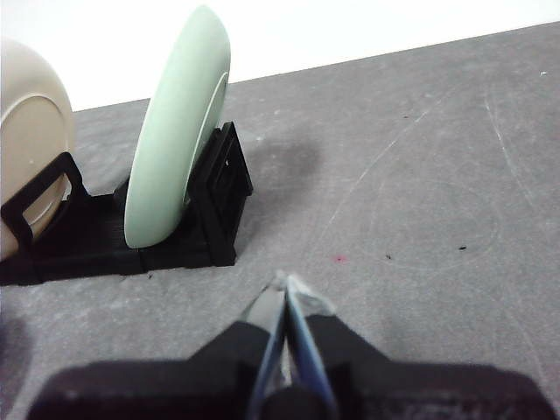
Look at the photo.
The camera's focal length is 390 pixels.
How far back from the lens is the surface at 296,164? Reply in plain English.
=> The surface at 296,164 appears at a camera distance of 17.4 inches.
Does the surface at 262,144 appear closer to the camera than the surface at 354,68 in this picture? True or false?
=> True
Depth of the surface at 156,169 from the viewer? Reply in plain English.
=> The surface at 156,169 is at a depth of 9.4 inches.
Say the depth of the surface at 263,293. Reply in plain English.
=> The distance from the camera to the surface at 263,293 is 4.4 inches.
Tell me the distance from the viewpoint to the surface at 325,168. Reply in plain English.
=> Seen from the camera, the surface at 325,168 lies at a depth of 16.6 inches.
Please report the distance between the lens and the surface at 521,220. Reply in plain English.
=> The z-distance from the camera to the surface at 521,220 is 11.8 inches.
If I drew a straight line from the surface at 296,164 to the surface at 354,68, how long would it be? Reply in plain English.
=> The segment joining the surface at 296,164 and the surface at 354,68 has a length of 12.3 inches.
